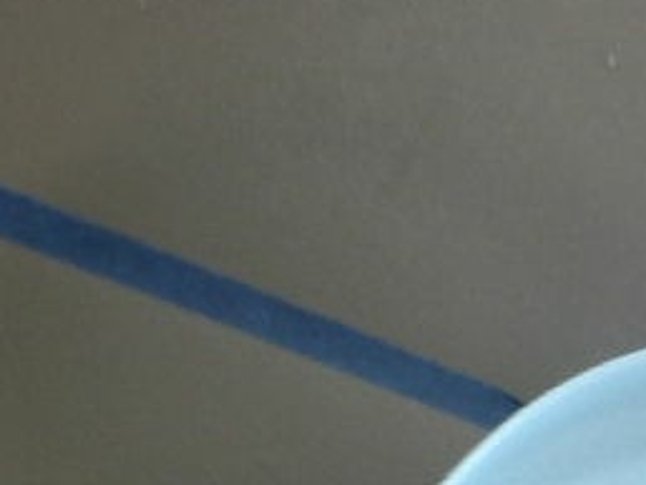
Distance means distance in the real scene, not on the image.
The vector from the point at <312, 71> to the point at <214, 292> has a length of 0.052 meters.
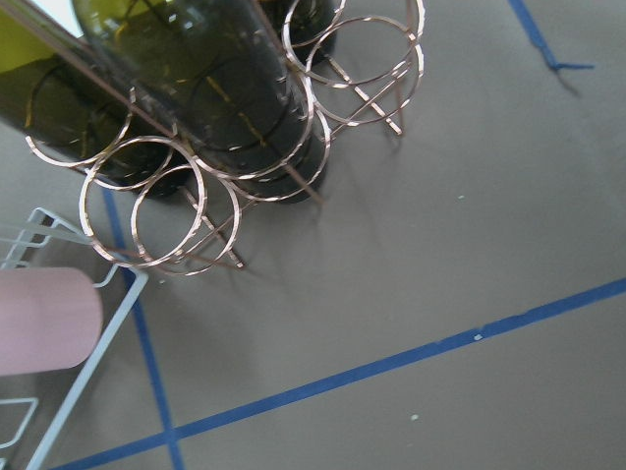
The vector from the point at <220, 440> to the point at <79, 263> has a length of 0.206 meters.
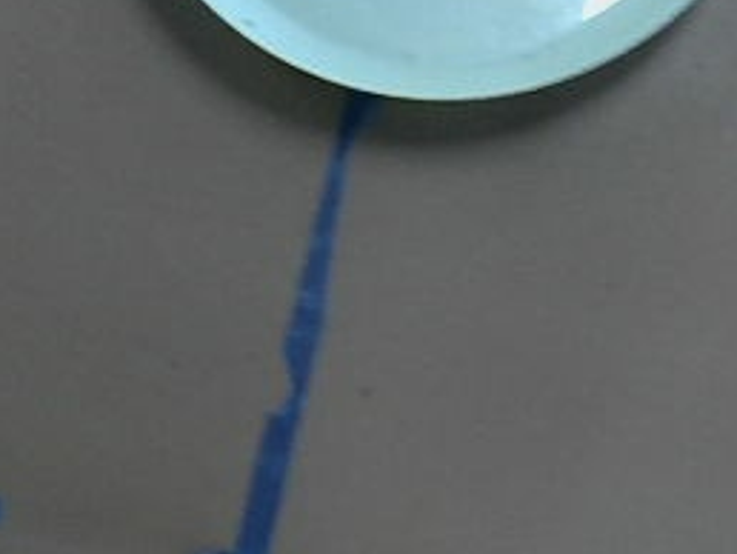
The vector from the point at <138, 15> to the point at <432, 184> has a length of 0.097 meters.
